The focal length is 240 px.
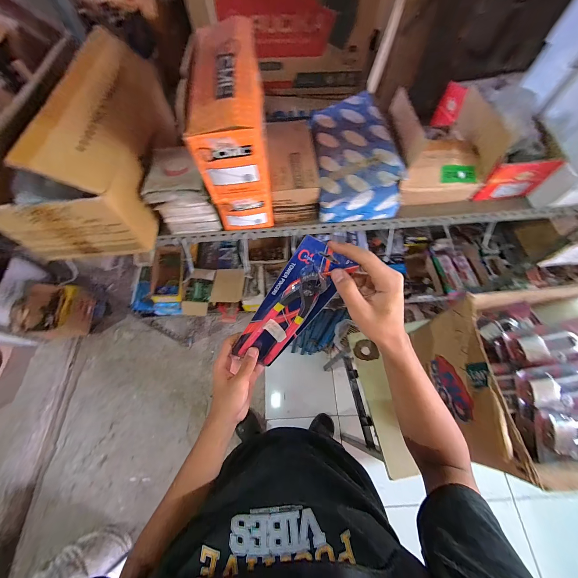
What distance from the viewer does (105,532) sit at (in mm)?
1172

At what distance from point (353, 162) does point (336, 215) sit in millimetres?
119

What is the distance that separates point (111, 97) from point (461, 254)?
136.3 cm

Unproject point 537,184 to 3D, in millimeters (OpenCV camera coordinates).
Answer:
(608, -257, 600)

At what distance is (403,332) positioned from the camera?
32.8 centimetres

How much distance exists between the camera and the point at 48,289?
1402mm

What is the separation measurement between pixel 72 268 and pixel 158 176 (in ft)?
1.174

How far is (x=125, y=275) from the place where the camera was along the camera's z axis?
1.786m

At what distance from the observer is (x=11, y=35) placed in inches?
47.39

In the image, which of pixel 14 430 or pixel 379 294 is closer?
pixel 379 294

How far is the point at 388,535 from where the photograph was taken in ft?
0.800

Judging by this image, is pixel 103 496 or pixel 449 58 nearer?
pixel 449 58

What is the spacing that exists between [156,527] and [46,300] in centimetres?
165.7

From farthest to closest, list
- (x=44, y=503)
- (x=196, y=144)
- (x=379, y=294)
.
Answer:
(x=44, y=503)
(x=196, y=144)
(x=379, y=294)

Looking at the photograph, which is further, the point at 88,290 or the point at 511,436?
the point at 88,290

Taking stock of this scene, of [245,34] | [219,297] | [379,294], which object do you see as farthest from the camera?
[219,297]

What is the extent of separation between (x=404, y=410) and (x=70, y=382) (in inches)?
75.45

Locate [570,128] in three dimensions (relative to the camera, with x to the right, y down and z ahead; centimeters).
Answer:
(62.6, -35.6, 54.5)

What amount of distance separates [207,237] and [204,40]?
15.18 inches

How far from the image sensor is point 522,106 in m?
0.540

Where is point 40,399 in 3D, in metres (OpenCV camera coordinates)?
(-1.456, 0.647, 1.435)

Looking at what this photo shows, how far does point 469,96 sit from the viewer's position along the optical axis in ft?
1.978

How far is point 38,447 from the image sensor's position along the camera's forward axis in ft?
4.440
